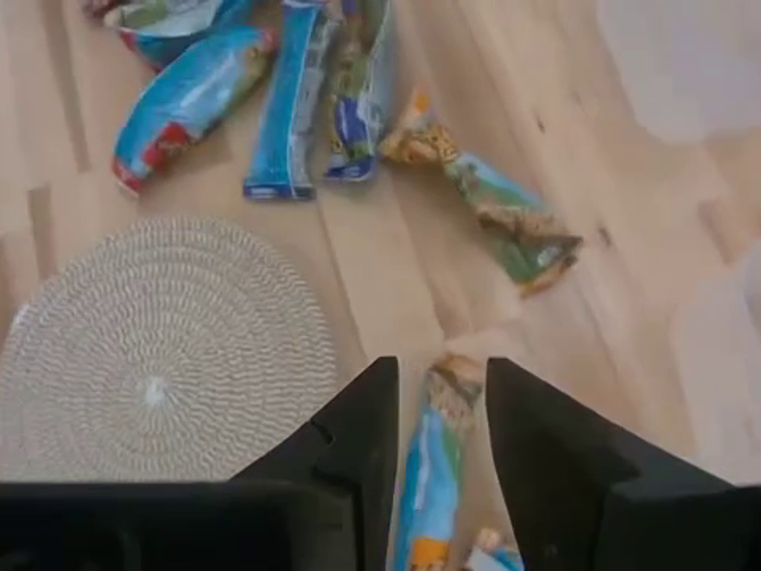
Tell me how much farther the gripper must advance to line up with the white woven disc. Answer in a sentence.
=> For the fingertips to be even with the white woven disc, the arm must advance 6.1 inches.
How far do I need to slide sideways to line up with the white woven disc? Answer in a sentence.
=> I need to move sideways to line up with the white woven disc, and the move is 5.4 inches left.
